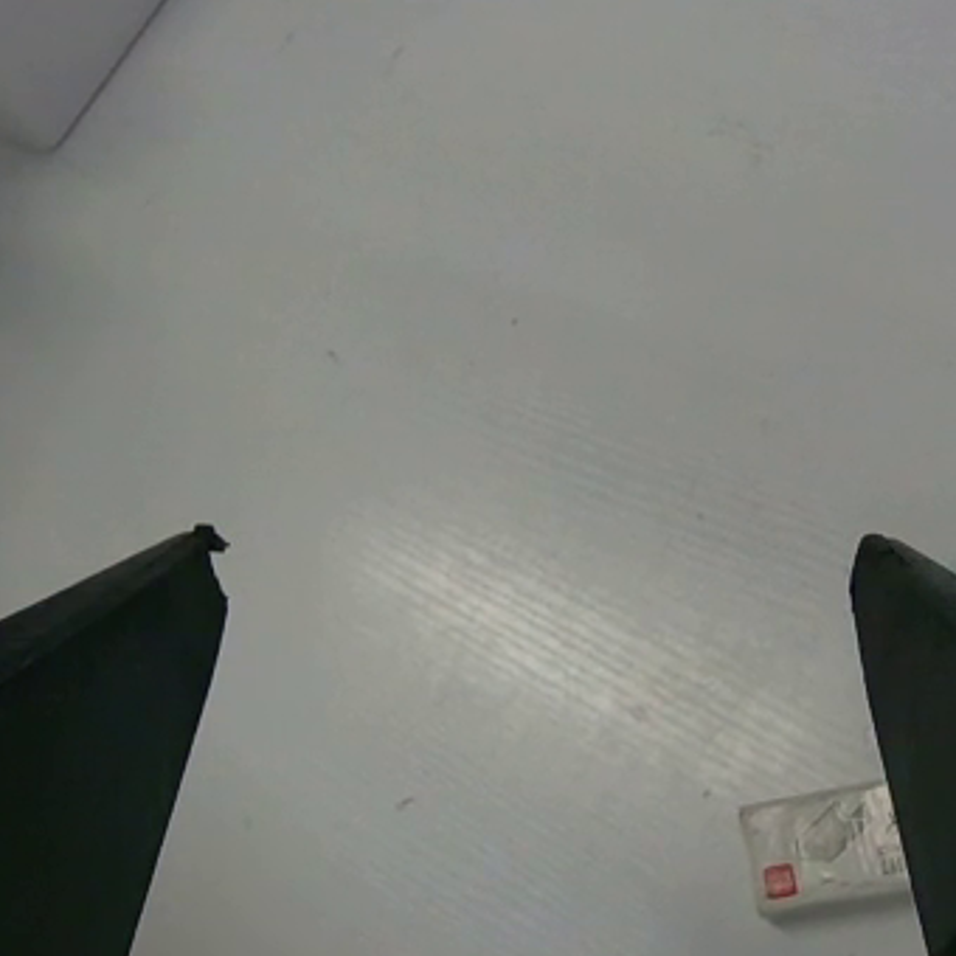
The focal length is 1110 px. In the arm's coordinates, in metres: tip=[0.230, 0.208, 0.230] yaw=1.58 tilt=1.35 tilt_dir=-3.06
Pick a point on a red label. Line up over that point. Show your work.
Red label: pixel (780, 881)
Where the gripper would land: (774, 790)
Offset right in the image ≈ 0.002 m
Offset up in the image ≈ -0.026 m
Image right, in the arm's axes = (cos(yaw), sin(yaw)) = (cos(1.58), sin(1.58)) = (-0.009, 1.000)
Image up, in the arm's axes = (-sin(yaw), cos(yaw)) = (-1.000, -0.009)
Move = offset right · image right + offset up · image up = 0.002 · (-0.009, 1.000) + (-0.026) · (-1.000, -0.009) = (0.026, 0.002) m
New position = tip + move = (0.230, 0.208) + (0.026, 0.002) = (0.256, 0.210) m
Distance to move = √(0.026² + 0.002²) = 0.026 m
Lined up before the move (within 0.02 m)? 0.026 ≥ 0.02, so no
